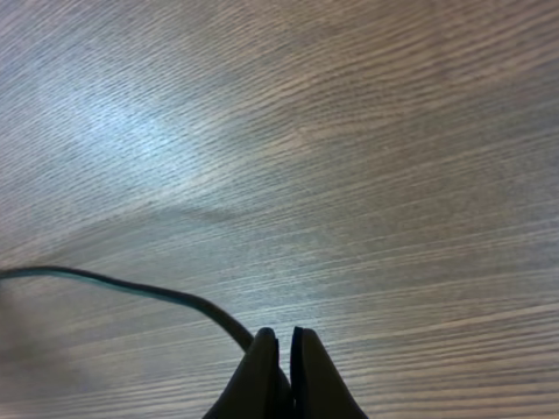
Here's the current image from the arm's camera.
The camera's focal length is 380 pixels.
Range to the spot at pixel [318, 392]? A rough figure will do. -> 6 cm
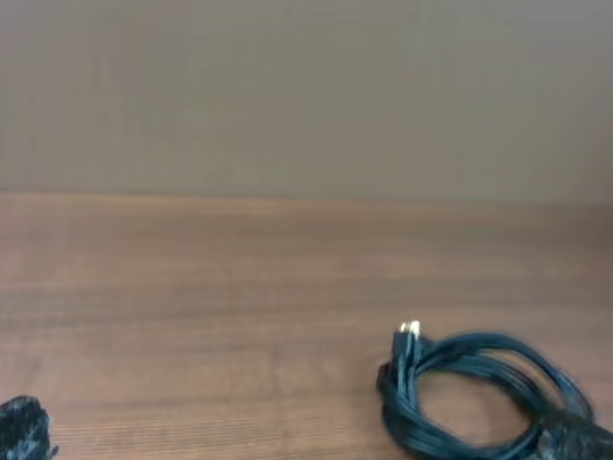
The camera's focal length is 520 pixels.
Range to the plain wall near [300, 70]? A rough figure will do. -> 58 cm
